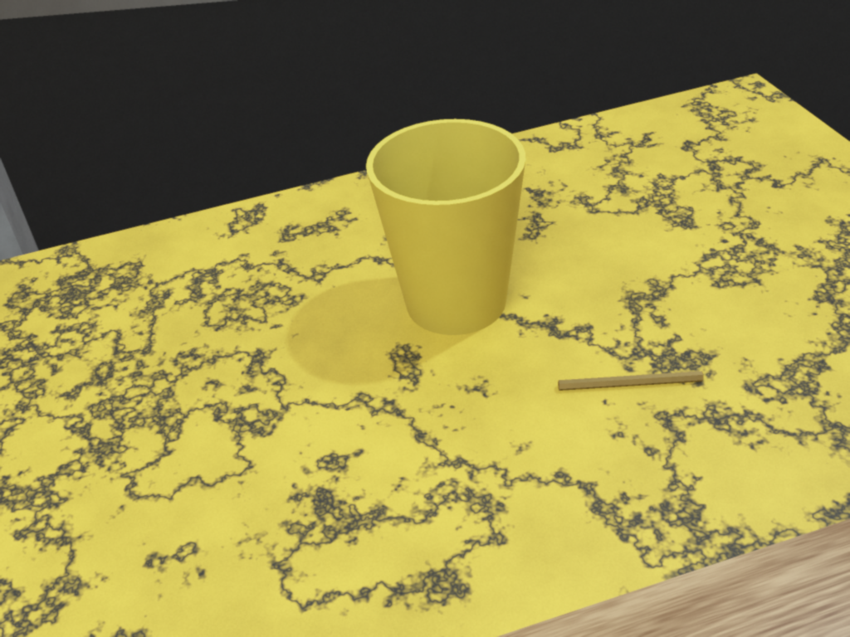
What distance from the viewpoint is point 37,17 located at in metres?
3.245

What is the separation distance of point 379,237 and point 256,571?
0.231 metres

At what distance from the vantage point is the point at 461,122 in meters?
0.491

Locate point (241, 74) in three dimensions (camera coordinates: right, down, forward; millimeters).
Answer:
(-522, -698, 2818)

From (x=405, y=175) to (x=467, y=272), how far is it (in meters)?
0.065

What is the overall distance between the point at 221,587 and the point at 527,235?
267mm

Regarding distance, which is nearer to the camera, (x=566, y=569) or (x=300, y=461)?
(x=566, y=569)

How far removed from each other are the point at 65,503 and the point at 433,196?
0.232 metres

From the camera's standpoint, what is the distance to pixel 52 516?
17.08 inches

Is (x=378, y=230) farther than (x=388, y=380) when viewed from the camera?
Yes

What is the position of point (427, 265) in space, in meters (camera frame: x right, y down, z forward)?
(0.001, -0.025, 0.469)

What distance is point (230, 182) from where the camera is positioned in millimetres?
2385

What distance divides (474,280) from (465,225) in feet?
0.124

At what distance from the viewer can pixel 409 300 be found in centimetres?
50.1

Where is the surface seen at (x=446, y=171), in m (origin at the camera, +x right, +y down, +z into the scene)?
(0.011, -0.076, 0.507)

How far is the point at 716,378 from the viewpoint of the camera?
46.6cm

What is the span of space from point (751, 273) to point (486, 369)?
6.14 inches

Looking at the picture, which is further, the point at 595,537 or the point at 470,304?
the point at 470,304

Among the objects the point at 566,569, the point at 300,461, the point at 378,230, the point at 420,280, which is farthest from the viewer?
the point at 378,230

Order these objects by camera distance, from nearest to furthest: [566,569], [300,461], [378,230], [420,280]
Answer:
1. [566,569]
2. [300,461]
3. [420,280]
4. [378,230]

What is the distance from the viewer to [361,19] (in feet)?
9.968

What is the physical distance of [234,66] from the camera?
9.377 ft

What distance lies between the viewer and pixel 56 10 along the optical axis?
3242mm
